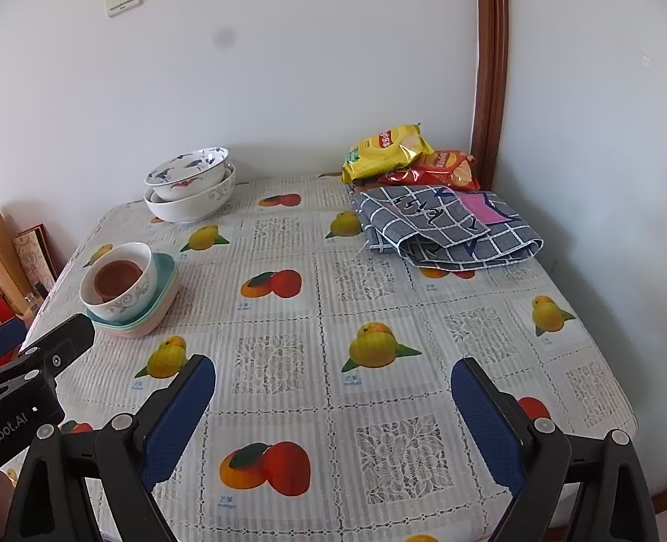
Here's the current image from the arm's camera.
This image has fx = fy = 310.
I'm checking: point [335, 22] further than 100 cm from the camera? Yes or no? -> No
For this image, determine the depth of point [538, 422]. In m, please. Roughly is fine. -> Looks like 0.07 m.
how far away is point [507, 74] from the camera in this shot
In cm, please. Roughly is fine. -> 52 cm.
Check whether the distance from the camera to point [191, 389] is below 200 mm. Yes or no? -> Yes
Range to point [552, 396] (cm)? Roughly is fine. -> Around 25 cm.
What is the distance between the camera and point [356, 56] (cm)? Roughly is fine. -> Point [356, 56] sits about 54 cm away.
